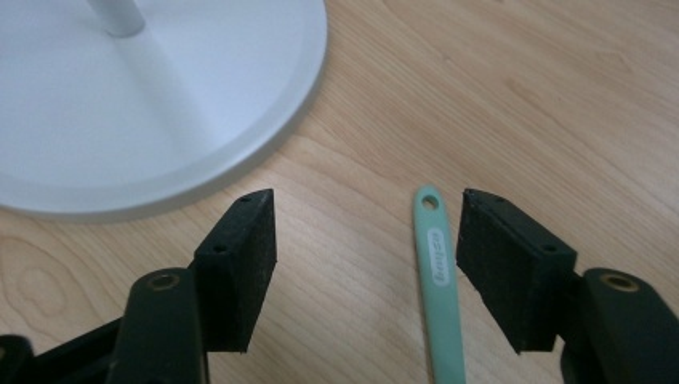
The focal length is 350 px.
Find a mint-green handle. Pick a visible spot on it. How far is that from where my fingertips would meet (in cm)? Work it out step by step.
Where the fingertips would meet: pixel (366, 212), depth ~ 11.2 cm
Mint-green handle: pixel (437, 277), depth ~ 14.2 cm
Forward = object depth - fingertip depth = 14.2 - 11.2 = 3.0 cm
Right of the fingertips ~ 3.2 cm
Down from the fingertips ~ 2.9 cm
Straight-line distance = sqrt(forward**2 + right**2 + down**2) = sqrt(3.0**2 + 3.2**2 + 2.9**2) = 5.3 cm
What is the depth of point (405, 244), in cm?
15.3
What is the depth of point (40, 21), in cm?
18.0
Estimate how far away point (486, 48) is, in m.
0.200
